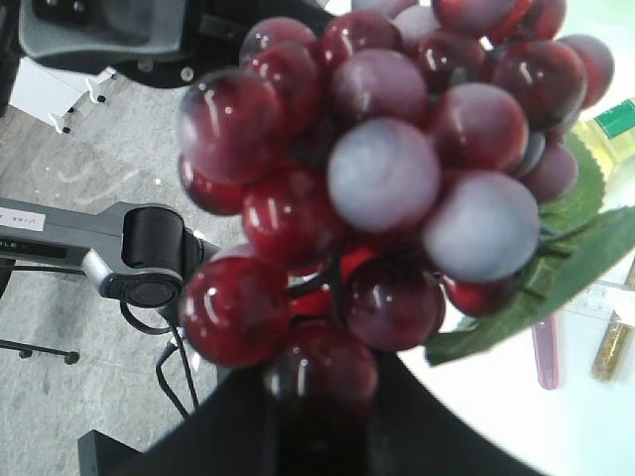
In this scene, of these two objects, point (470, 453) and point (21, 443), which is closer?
point (470, 453)

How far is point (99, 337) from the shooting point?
2.105m

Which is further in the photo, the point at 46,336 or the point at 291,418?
the point at 46,336

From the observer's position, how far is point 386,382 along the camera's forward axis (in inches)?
3.29

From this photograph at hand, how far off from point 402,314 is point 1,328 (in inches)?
134.83

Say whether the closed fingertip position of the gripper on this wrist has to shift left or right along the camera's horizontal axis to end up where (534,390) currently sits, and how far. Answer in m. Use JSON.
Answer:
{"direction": "right", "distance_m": 0.169}

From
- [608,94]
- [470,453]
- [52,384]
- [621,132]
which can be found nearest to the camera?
[470,453]

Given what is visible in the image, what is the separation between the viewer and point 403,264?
0.091 meters

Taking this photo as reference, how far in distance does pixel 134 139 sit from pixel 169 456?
2757 millimetres

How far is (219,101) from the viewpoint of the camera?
0.074 m

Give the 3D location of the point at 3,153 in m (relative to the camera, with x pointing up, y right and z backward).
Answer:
(0.567, -2.709, -4.207)

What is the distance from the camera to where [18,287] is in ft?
9.679

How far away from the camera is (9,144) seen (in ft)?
13.811

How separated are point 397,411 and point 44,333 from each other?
9.275 feet

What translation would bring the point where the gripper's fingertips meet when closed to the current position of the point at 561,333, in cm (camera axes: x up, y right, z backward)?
(-6.5, 19.2, -26.7)

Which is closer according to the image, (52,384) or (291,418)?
(291,418)

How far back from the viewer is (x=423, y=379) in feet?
1.467

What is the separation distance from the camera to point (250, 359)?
8.1 cm

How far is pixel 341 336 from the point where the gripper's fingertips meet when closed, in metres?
0.039

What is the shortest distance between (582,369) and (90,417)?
2009mm

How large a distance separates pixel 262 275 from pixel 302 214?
1.2 cm

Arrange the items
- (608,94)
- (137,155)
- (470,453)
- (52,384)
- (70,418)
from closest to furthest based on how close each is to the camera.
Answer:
(470,453) → (608,94) → (70,418) → (52,384) → (137,155)

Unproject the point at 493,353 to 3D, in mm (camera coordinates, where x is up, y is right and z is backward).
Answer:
(-114, 147, -414)

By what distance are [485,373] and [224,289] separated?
38.8 centimetres

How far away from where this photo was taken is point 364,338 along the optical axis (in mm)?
89

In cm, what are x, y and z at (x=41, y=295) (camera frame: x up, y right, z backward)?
(-41.4, -152.1, -268.3)

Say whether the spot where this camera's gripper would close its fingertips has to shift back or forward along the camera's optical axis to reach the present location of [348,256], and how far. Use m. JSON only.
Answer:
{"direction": "back", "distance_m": 0.029}
